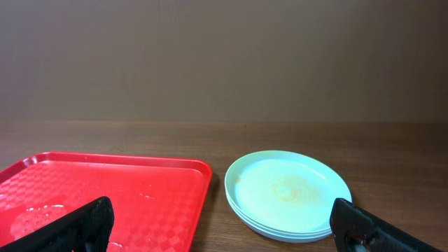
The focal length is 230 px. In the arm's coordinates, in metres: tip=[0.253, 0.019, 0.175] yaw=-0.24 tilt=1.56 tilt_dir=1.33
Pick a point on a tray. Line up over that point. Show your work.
Tray: pixel (155, 187)
Going straight down, the gripper lands: below the image
Gap right in the image ≈ -0.123 m
Gap up in the image ≈ 0.233 m
Image right, in the arm's axes = (cos(yaw), sin(yaw)) = (cos(-0.24), sin(-0.24)) = (0.971, -0.238)
Image up, in the arm's axes = (-sin(yaw), cos(yaw)) = (0.238, 0.971)
Move = gap right · image right + gap up · image up = -0.123 · (0.971, -0.238) + 0.233 · (0.238, 0.971) = (-0.064, 0.256) m
New position = tip + move = (0.253, 0.019) + (-0.064, 0.256) = (0.189, 0.275) m
Distance to move = √((-0.064)² + 0.256²) = 0.264 m
Lined up already (within 0.02 m)? 0.264 ≥ 0.02, so no
